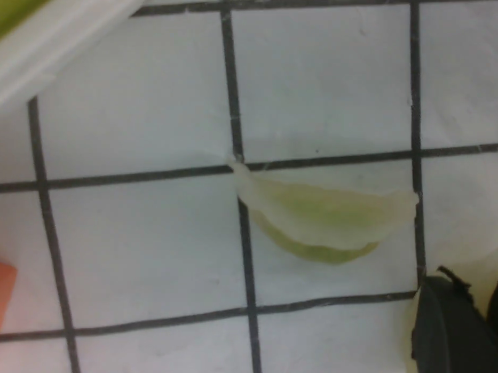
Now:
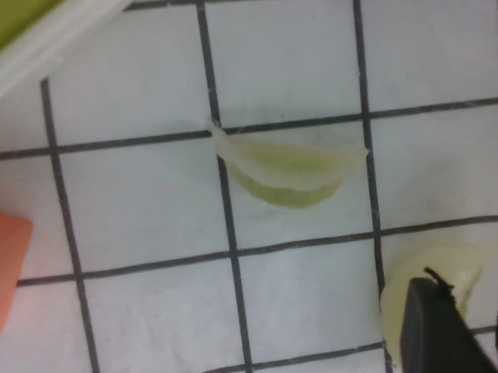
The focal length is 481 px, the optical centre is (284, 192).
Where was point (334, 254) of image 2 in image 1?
[370, 314]
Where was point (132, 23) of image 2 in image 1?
[140, 32]
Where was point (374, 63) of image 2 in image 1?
[431, 92]
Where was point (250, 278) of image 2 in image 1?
[269, 339]
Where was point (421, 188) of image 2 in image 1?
[478, 241]
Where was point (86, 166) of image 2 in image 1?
[81, 205]
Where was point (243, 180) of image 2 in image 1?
[269, 231]
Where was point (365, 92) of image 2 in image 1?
[417, 125]
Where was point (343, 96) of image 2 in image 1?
[390, 129]
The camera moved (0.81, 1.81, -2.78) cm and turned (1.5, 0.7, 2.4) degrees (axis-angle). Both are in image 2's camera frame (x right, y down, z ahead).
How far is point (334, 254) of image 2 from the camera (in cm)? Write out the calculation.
In image 1: (370, 314)
Lens distortion: small
With the camera's turn undone = (370, 314) rotated by (-1.5, -0.7, -2.4) degrees = (370, 324)
Disparity in y = 324 - 254 = 70 px
Pixels from centre = 324 - 192 = 132 px
Depth = (focal length × move down - pixels from centre × move ahead) / disparity = (481 × 1.81 - 132 × (-2.78)) / 70 = (870.61 - (-366.96)) / 70 = 1237.57 / 70 = 17.7 cm
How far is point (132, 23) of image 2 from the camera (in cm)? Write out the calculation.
In image 1: (140, 32)
Lens distortion: small
With the camera's turn undone = (140, 32) rotated by (-1.5, -0.7, -2.4) degrees = (128, 52)
Disparity in y = 52 - 23 = 29 px
Pixels from centre = 52 - 192 = -140 px
Depth = (focal length × move down - pixels from centre × move ahead) / disparity = (481 × 1.81 - (-140) × (-2.78)) / 29 = (870.61 - 389.2) / 29 = 481.41 / 29 = 16.6 cm
